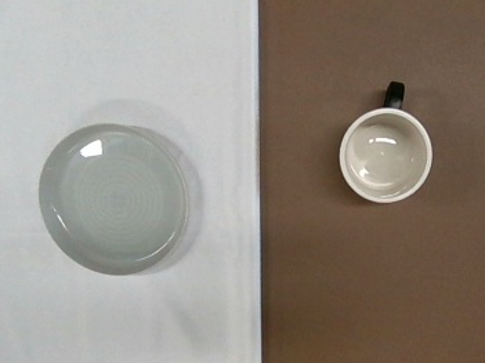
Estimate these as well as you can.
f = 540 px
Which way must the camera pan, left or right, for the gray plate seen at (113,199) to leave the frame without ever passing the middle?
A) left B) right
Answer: B)
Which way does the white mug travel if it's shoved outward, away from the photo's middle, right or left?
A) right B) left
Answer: A)
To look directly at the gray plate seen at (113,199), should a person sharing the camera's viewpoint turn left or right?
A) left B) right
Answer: A)
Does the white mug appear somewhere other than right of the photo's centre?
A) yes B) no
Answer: B)
